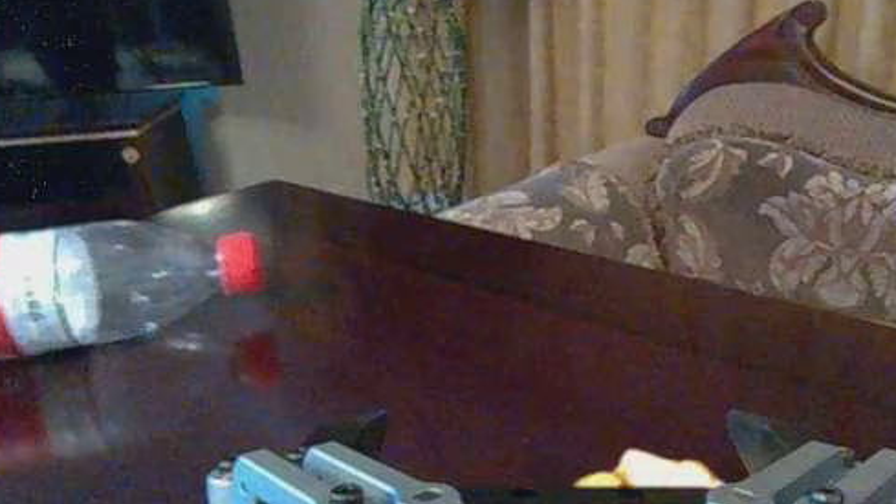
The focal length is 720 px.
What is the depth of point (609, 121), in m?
2.364
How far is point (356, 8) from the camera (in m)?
2.643
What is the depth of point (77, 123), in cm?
200.6
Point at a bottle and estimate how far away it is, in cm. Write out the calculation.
Location: (33, 292)
Edges: (92, 223), (108, 341)
Size in pixels = √((108 - 92)² + (341 - 223)²) = 119 px
Actual size ≈ 6.0 cm
Distance = focal length × actual size / size in pixels = 720 × 6.0 / 119 = 36.3 cm
